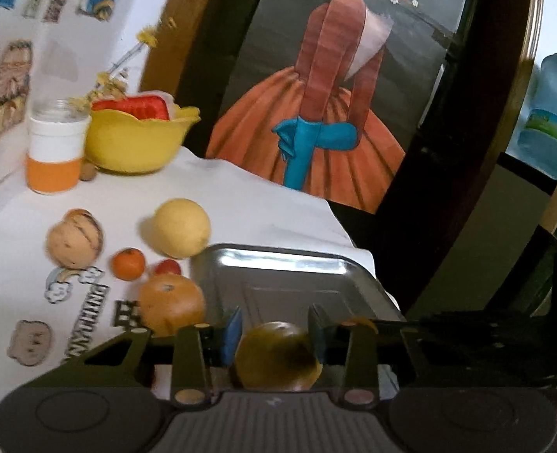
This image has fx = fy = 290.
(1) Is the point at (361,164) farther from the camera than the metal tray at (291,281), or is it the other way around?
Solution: The point at (361,164)
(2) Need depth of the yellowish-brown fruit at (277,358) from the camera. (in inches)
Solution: 5.0 inches
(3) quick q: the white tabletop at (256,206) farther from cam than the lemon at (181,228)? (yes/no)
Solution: Yes
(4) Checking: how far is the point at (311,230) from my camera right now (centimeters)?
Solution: 44.0 centimeters
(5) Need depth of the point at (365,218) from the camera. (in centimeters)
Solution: 96.5 centimeters
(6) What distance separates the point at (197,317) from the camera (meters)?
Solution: 0.178 meters
